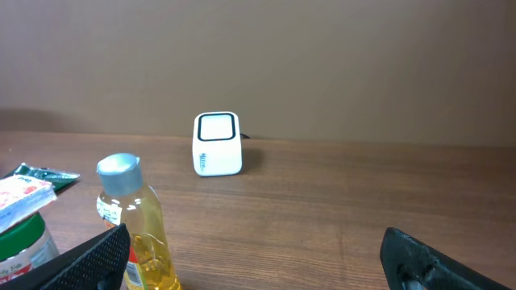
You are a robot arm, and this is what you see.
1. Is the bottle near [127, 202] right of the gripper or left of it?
left
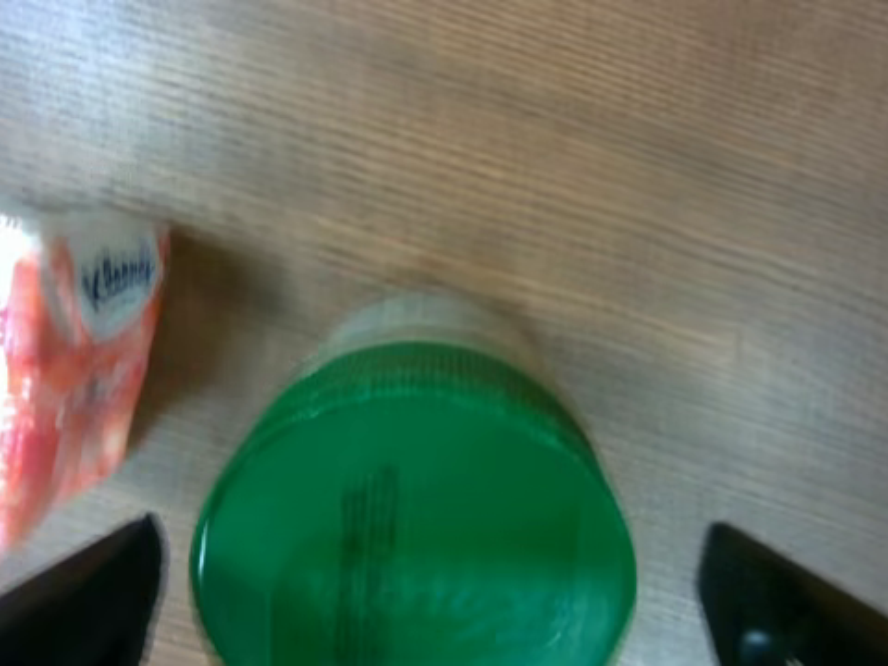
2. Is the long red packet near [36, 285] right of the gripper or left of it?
left
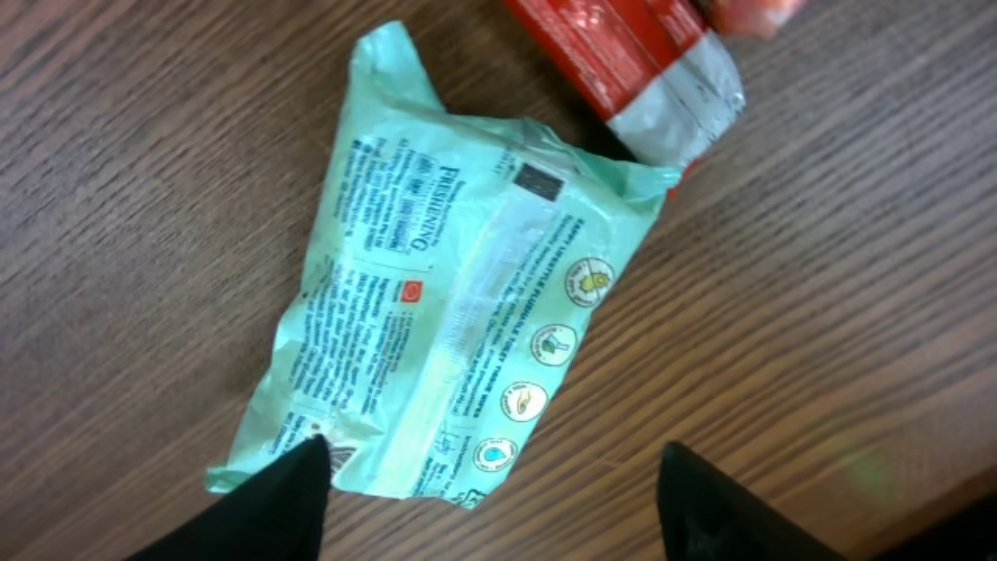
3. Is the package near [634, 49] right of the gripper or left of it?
right
